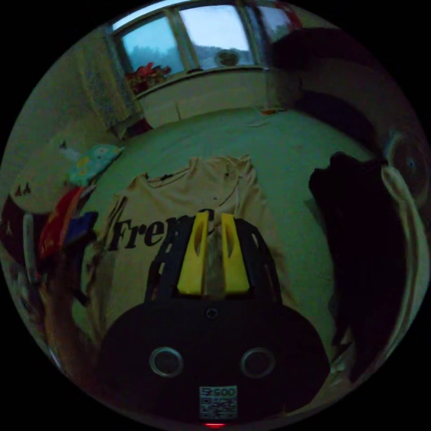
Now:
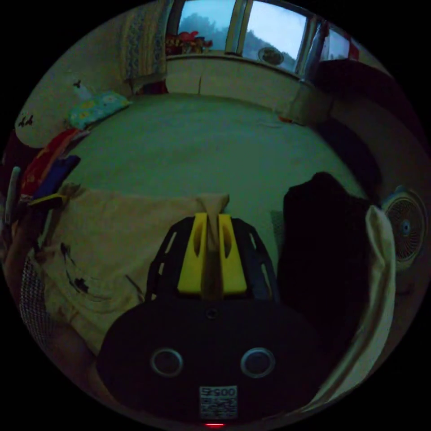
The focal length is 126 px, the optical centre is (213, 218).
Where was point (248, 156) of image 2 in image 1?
[261, 158]
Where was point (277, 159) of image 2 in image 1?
[285, 151]
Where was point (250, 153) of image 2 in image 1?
[261, 155]
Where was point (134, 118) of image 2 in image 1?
[131, 160]
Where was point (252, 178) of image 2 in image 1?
[277, 177]
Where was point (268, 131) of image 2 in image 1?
[262, 129]
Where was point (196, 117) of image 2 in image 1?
[192, 140]
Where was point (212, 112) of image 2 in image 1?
[202, 130]
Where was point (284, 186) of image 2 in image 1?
[302, 174]
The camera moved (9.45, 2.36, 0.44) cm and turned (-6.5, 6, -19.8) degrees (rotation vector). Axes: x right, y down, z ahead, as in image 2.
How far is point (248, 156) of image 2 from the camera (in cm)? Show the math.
Same point in image 1: (261, 158)
Lens distortion: too large to triangulate
Estimated depth ≈ 47.5 cm
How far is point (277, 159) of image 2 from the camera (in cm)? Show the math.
Same point in image 1: (285, 151)
Lens distortion: too large to triangulate
Estimated depth ≈ 49.5 cm
